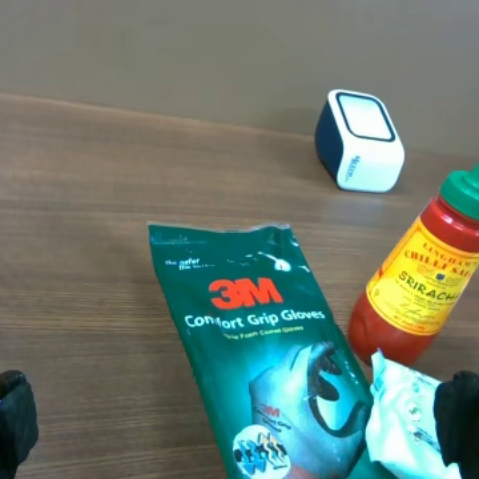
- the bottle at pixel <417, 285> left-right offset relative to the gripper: Right 0.12 m
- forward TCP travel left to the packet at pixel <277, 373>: 0.14 m
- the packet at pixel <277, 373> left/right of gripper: Right
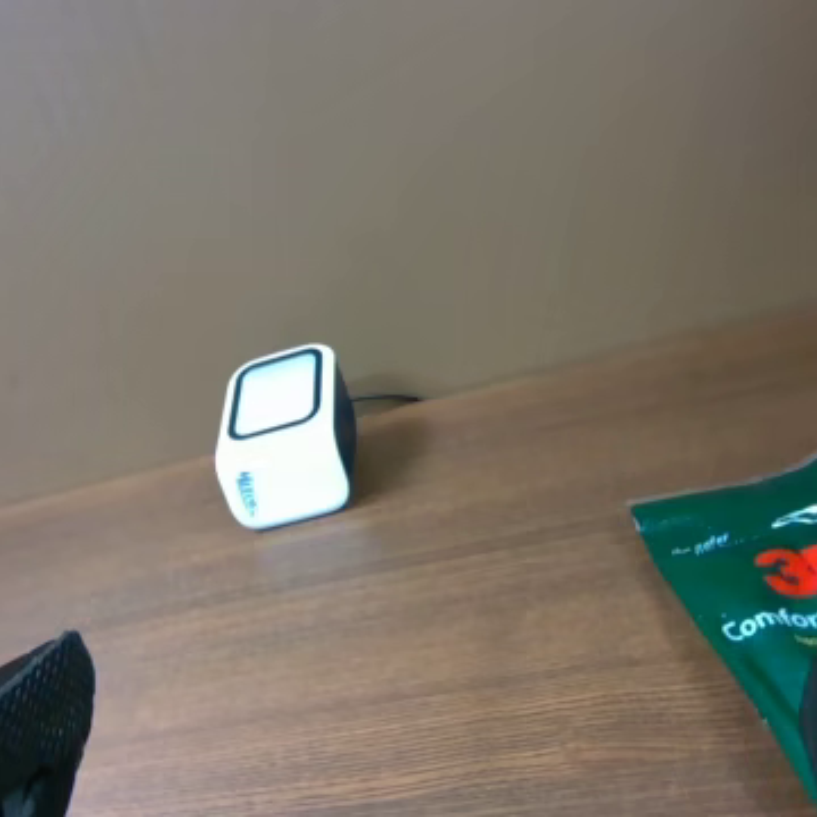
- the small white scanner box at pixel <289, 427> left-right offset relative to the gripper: Left 0.11 m
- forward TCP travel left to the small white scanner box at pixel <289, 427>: 0.39 m
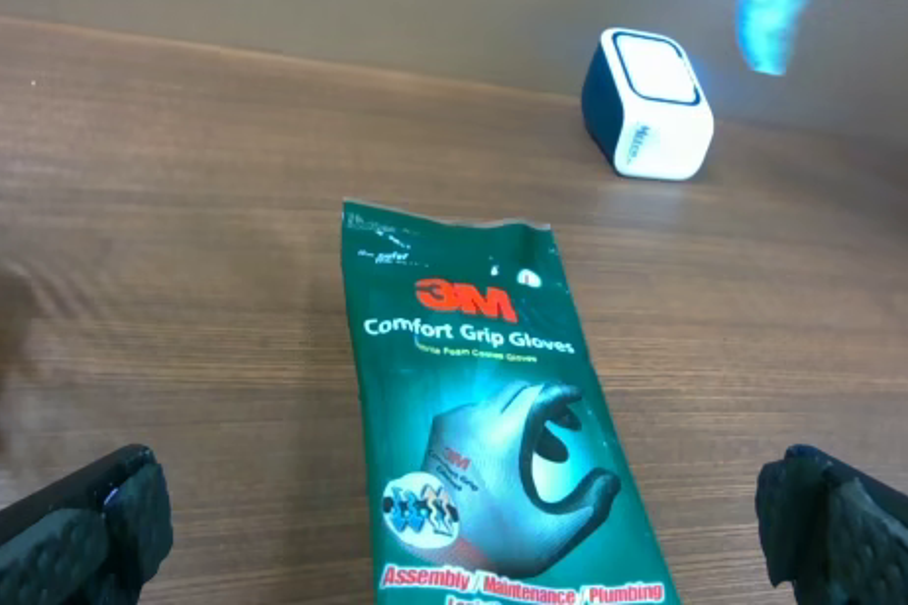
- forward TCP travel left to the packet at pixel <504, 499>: 0.11 m
